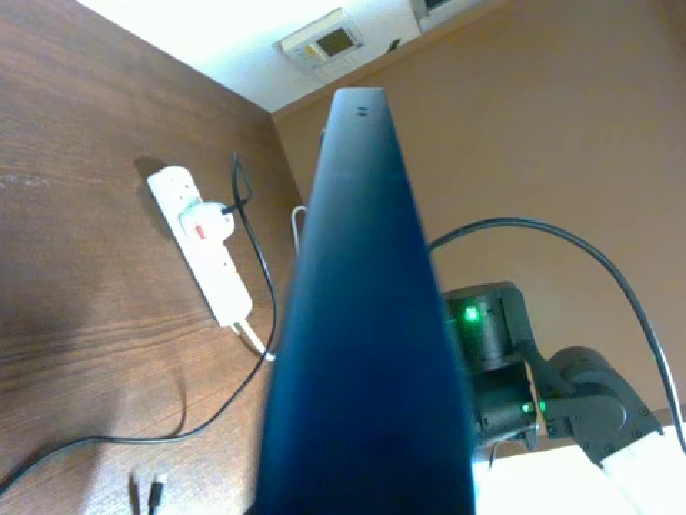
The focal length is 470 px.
Query: Along the viewing direction, how far away is the surface at (498,93)?
Result: roughly 89.1 centimetres
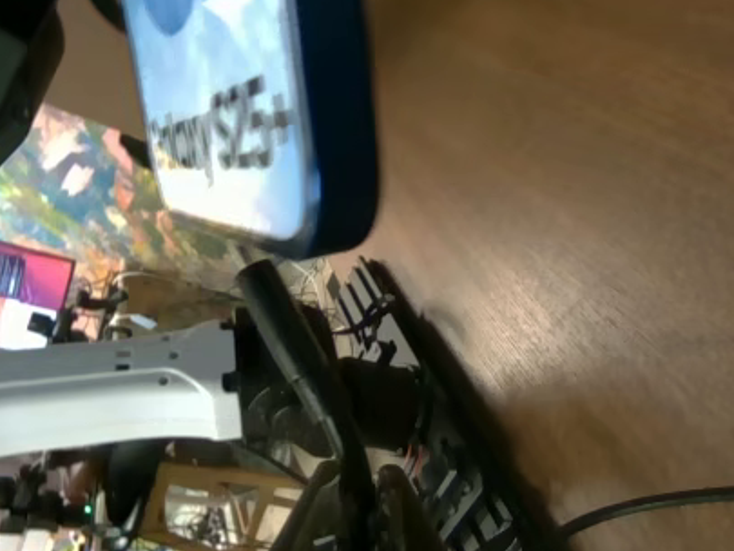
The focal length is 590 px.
Query: Along the viewing direction, how far away is the surface at (682,394)?
Result: roughly 29.6 centimetres
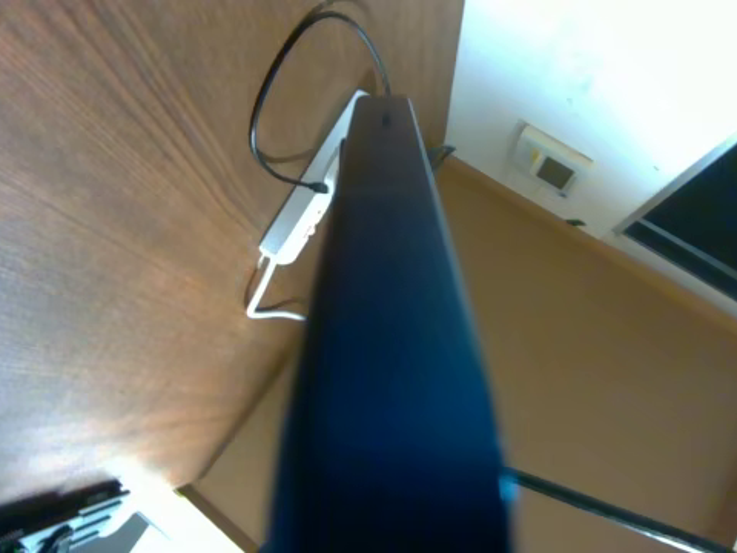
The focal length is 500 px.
Query: Along the viewing direction, how far away is the surface at (99,211)?
Result: roughly 31.8 centimetres
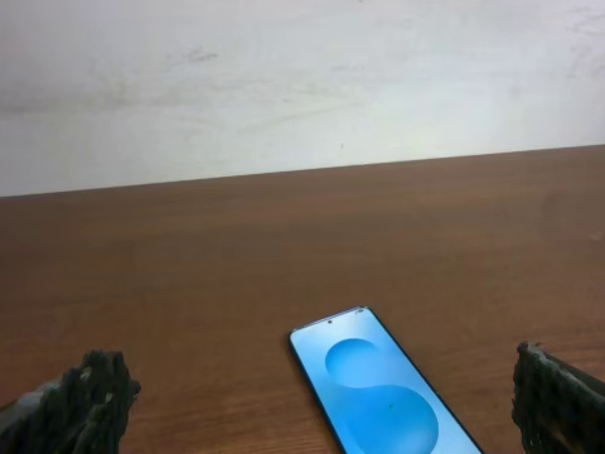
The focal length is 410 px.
Query: Along the viewing direction, how far away is the surface at (238,231)?
Result: roughly 48.3 centimetres
